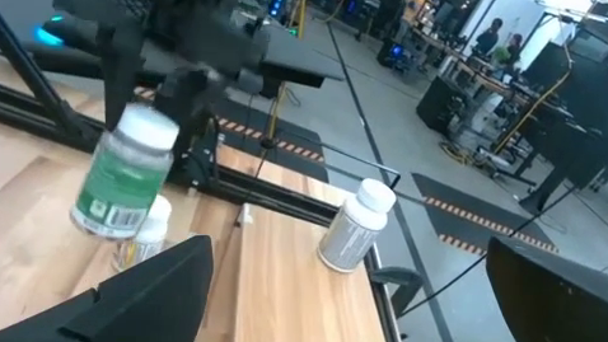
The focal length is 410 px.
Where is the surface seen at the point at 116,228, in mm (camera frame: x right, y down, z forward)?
(-169, 52, 377)

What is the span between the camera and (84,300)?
0.230ft

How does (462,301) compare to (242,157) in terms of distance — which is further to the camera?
(462,301)

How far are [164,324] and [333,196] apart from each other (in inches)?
30.73

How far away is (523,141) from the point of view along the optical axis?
4489 mm

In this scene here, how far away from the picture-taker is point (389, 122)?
4523 millimetres

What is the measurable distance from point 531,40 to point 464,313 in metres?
3.942

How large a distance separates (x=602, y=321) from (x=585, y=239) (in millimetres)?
4731

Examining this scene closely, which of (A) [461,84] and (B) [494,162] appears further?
(A) [461,84]

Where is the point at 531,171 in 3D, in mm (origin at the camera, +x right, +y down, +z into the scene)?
(2536, 0, 4533)

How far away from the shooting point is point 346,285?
22.71 inches

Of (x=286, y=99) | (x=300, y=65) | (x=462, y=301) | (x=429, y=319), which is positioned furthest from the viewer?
(x=286, y=99)

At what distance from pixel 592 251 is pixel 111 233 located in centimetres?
446.9

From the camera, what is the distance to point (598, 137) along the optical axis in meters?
3.726

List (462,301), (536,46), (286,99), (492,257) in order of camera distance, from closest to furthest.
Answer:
(492,257) → (462,301) → (286,99) → (536,46)

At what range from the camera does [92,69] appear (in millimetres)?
779

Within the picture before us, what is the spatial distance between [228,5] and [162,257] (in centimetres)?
31.4

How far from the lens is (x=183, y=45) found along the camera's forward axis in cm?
34.4

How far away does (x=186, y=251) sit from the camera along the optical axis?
9.4cm

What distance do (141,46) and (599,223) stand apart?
18.306ft

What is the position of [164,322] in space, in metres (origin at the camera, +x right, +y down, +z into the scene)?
(-0.027, 0.029, 0.080)

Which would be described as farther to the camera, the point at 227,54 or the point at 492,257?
the point at 227,54

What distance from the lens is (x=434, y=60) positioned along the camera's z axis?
5.771 meters
